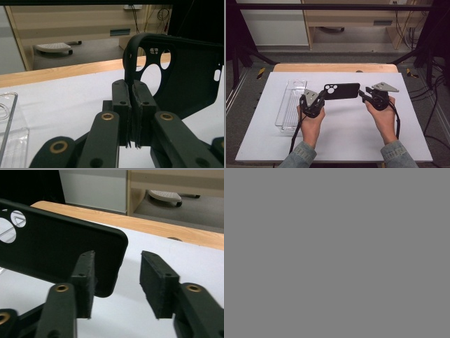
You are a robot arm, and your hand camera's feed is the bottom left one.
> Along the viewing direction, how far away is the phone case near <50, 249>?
160 mm
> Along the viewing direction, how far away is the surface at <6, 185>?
1123 mm
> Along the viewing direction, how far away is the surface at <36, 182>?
1336 mm
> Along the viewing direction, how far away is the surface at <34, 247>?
162 mm
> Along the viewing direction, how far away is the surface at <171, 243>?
358 mm
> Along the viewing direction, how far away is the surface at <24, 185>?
1266 mm
